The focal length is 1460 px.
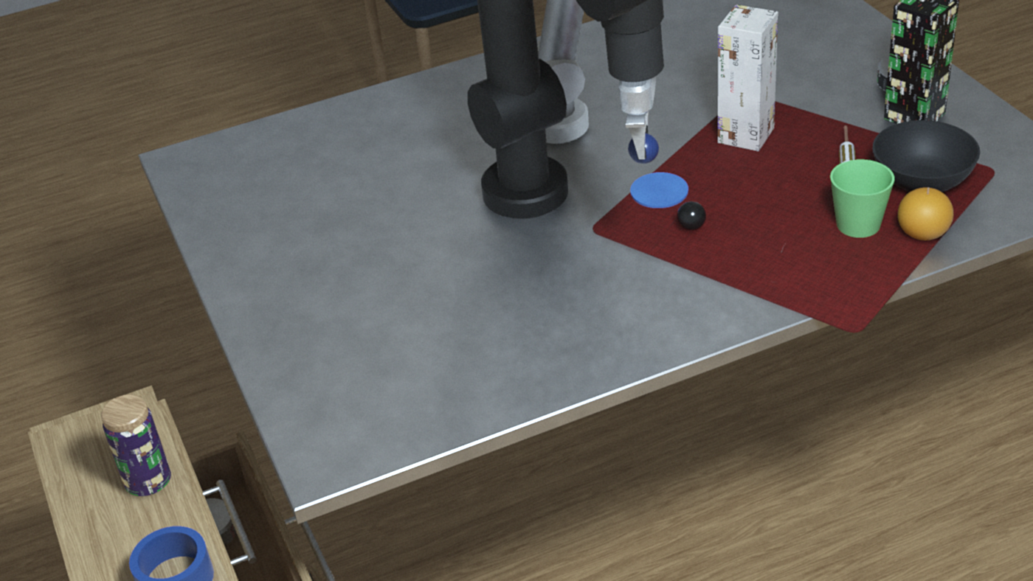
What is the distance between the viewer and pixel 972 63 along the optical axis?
12.415 feet

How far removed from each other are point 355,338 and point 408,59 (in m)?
2.13

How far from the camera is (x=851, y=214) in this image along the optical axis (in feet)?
6.82

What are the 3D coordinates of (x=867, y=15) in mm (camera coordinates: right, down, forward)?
(623, -488, 2597)

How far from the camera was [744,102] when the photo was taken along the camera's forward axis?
2.25 m

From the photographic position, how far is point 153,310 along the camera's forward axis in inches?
128.87

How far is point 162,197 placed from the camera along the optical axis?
2.34m

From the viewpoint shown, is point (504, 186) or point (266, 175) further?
point (266, 175)

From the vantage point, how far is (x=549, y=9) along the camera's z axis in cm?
225.4

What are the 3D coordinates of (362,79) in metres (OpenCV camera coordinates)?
(-0.418, -0.573, 3.976)

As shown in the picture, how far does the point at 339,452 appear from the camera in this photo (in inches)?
73.20

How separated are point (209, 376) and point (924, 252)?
1608 mm

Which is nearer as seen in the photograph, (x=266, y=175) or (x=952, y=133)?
(x=952, y=133)

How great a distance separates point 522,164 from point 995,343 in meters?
1.27

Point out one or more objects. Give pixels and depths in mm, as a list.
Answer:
- box (747, 77): 2221 mm
- coaster (659, 190): 2229 mm

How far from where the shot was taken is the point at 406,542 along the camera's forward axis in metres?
2.68

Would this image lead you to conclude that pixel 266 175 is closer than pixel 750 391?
Yes

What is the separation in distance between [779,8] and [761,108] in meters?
0.47
